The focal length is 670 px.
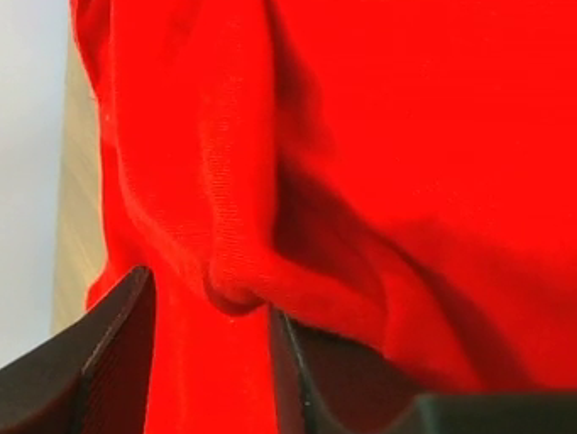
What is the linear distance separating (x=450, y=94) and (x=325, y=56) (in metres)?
0.03

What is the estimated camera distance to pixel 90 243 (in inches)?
14.63

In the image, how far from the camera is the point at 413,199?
116 mm

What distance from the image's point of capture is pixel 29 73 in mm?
469

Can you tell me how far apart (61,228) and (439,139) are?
15.56 inches

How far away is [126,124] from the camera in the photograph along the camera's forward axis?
0.16m

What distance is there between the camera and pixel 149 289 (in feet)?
0.43

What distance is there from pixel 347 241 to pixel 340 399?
0.05 metres

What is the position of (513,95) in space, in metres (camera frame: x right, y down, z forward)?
(0.033, -0.018, 0.100)

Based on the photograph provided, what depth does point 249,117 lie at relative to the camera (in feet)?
0.45

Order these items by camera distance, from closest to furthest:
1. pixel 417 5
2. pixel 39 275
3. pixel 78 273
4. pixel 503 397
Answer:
pixel 503 397 < pixel 417 5 < pixel 78 273 < pixel 39 275

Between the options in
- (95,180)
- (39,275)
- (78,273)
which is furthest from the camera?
(39,275)

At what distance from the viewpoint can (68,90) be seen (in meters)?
0.44

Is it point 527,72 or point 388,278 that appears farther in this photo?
point 388,278

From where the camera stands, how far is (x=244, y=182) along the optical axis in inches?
5.26

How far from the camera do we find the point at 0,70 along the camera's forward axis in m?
0.46

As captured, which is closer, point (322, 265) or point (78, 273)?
point (322, 265)

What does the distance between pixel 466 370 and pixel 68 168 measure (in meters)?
0.38

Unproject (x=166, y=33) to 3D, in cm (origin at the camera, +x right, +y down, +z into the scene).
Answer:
(-3.1, -4.6, 16.4)

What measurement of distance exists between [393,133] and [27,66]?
0.41 metres

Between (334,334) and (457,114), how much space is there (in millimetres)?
40

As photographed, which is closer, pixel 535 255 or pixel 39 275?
pixel 535 255

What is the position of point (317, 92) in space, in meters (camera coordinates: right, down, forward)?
(0.006, -0.026, 0.137)
